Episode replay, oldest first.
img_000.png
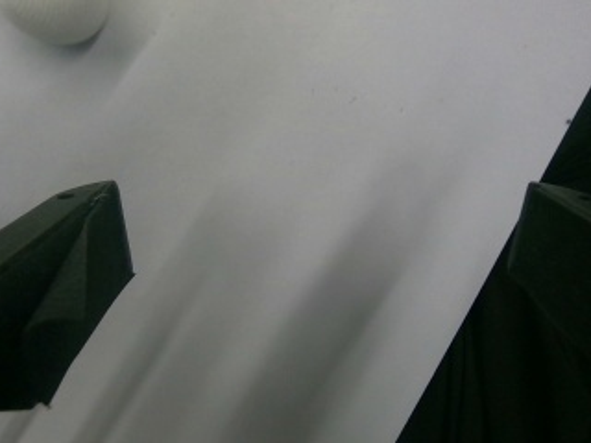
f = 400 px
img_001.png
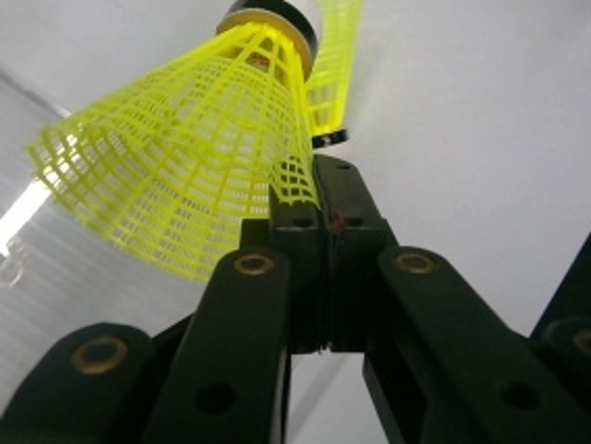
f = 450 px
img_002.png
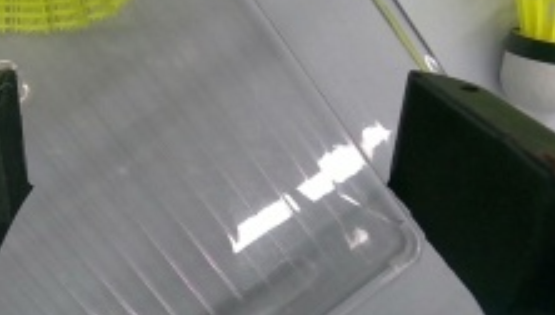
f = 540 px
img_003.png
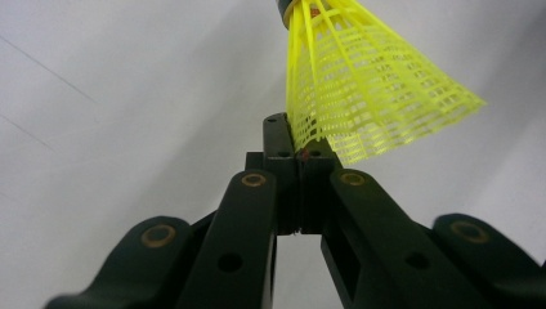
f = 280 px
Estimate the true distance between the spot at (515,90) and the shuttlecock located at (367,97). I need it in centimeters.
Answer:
16.1 cm
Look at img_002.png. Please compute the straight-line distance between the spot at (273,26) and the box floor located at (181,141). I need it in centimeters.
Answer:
4.7 cm
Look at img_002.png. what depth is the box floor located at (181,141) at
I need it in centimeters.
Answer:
17.1 cm
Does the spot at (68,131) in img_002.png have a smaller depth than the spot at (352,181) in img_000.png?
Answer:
no
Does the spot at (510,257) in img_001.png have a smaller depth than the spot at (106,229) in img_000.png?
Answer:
no
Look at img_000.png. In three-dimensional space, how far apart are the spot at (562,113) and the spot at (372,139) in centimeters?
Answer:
7.1 cm
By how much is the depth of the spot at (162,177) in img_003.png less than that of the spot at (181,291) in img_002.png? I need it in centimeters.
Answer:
3.2 cm
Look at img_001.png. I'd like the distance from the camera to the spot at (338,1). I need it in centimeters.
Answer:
24.3 cm
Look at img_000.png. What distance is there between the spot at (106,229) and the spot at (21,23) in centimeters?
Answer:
6.0 cm
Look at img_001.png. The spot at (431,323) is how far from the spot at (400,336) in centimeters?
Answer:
0.8 cm
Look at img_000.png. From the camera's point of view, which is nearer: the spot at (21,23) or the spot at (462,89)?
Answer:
the spot at (21,23)
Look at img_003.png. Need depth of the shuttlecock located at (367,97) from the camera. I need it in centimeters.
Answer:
8.3 cm
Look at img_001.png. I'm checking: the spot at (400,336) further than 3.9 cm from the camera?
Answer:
yes
